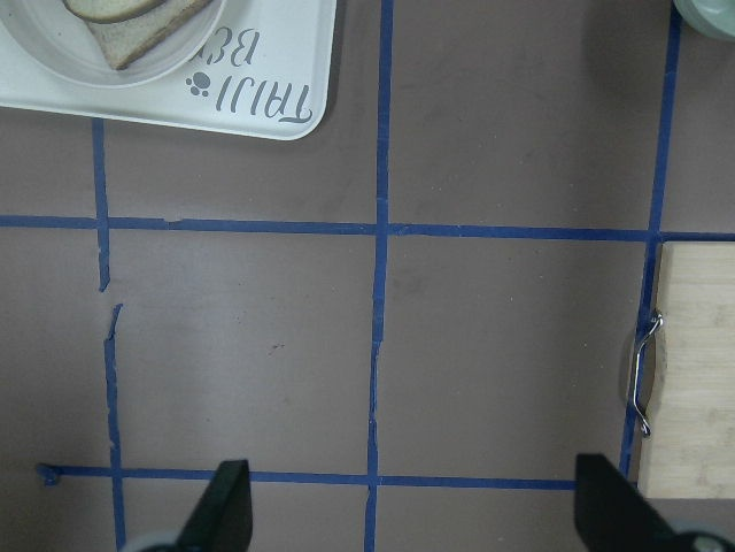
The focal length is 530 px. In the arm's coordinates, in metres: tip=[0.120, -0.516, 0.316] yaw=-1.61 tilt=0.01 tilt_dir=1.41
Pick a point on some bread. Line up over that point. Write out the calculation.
Bread: at (123, 40)
Spot straight below the gripper: (387, 301)
Error right in the picture ≈ -0.213 m
Error up in the picture ≈ 0.223 m
Picture right, in the arm's axes = (cos(yaw), sin(yaw)) = (cos(-1.61), sin(-1.61)) = (-0.039, -0.999)
Picture up, in the arm's axes = (-sin(yaw), cos(yaw)) = (0.999, -0.039)
Move = error right × picture right + error up × picture up = -0.213 × (-0.039, -0.999) + 0.223 × (0.999, -0.039) = (0.231, 0.204) m
Goal = tip + move = (0.120, -0.516) + (0.231, 0.204) = (0.351, -0.312) m
Distance to move = √(0.231² + 0.204²) = 0.308 m
Lined up to begin with (within 0.02 m)? 0.308 ≥ 0.02, so no
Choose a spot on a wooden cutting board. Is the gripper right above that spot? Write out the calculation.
Wooden cutting board: at (687, 454)
Spot straight below the gripper: (387, 301)
Error right in the picture ≈ 0.269 m
Error up in the picture ≈ -0.145 m
Picture right, in the arm's axes = (cos(yaw), sin(yaw)) = (cos(-1.61), sin(-1.61)) = (-0.039, -0.999)
Picture up, in the arm's axes = (-sin(yaw), cos(yaw)) = (0.999, -0.039)
Move = error right × picture right + error up × picture up = 0.269 × (-0.039, -0.999) + (-0.145) × (0.999, -0.039) = (-0.155, -0.263) m
Goal = tip + move = (0.120, -0.516) + (-0.155, -0.263) = (-0.035, -0.779) m
Distance to move = √((-0.155)² + (-0.263)²) = 0.305 m
Lined up (within 0.02 m)? 0.305 ≥ 0.02, so no
